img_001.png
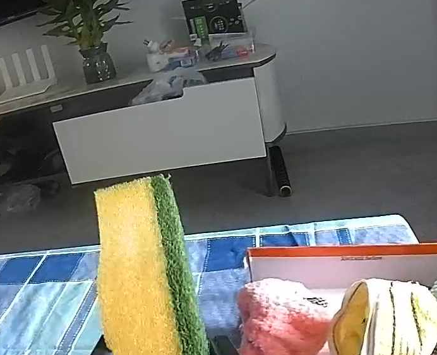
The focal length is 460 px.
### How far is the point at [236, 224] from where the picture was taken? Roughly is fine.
About 140 centimetres.

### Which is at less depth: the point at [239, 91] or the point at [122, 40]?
The point at [239, 91].

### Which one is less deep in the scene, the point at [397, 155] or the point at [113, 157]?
The point at [113, 157].

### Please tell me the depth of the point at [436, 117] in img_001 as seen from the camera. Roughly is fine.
About 171 centimetres.

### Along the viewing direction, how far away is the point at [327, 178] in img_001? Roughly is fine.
About 157 centimetres.

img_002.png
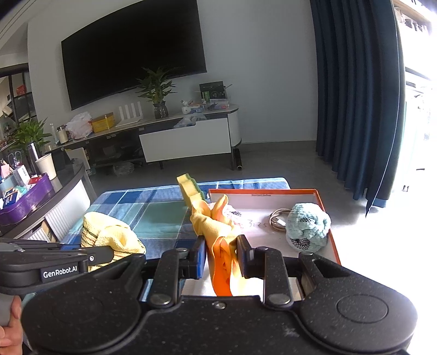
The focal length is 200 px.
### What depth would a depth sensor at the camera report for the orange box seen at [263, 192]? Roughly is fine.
About 41 centimetres.

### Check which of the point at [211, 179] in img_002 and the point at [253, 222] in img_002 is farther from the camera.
The point at [211, 179] in img_002.

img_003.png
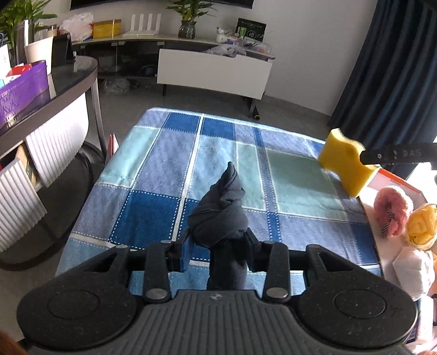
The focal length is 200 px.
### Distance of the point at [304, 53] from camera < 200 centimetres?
Yes.

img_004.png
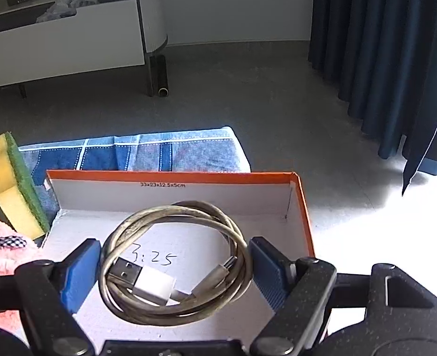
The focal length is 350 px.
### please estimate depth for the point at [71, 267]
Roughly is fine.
About 10 centimetres.

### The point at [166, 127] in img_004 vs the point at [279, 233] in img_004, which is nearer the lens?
The point at [279, 233] in img_004.

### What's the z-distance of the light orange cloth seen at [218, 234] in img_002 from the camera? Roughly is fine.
About 13 centimetres.

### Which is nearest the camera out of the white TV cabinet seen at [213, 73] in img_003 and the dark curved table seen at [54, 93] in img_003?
The dark curved table.

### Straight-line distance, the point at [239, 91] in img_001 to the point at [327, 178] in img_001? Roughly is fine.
About 49 centimetres.

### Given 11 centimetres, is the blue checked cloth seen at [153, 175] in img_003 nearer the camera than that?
No.

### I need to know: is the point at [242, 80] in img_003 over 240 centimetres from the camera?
No.

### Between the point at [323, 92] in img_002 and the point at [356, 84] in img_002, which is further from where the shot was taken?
The point at [323, 92] in img_002.

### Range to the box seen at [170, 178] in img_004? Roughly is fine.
About 30 centimetres.

